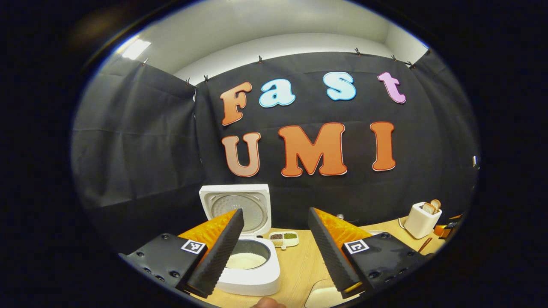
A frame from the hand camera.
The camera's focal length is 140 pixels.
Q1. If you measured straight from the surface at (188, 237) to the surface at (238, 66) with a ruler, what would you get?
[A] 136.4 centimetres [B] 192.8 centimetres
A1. A

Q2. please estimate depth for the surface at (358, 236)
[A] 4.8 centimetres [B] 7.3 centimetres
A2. B

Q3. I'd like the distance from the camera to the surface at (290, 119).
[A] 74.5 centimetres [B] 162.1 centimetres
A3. A

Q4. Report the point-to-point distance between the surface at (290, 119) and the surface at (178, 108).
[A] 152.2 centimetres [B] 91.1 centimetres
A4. B

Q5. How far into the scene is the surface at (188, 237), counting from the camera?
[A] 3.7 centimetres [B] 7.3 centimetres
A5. B

